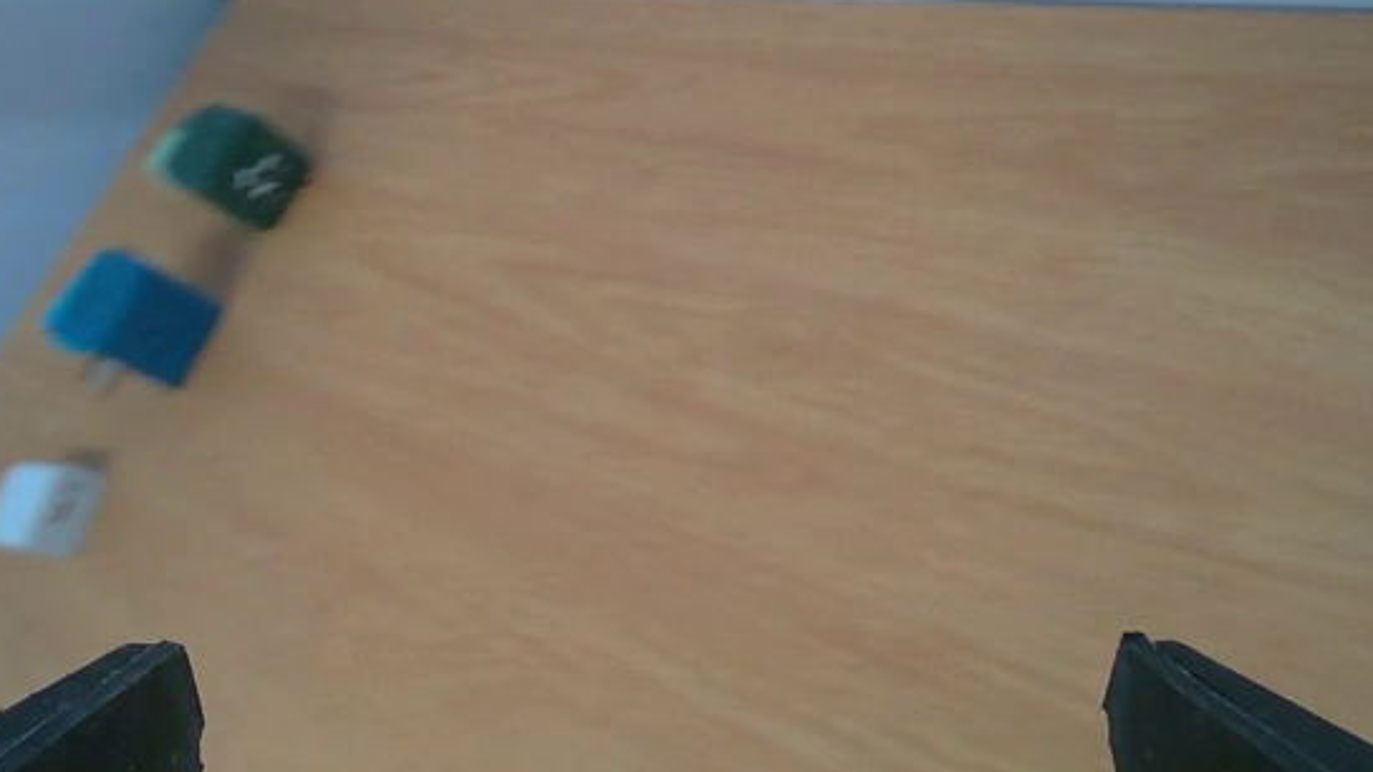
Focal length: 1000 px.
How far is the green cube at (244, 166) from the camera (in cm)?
60.3
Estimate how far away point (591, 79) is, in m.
0.53
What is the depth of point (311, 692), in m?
0.44
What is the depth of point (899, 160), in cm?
41.3
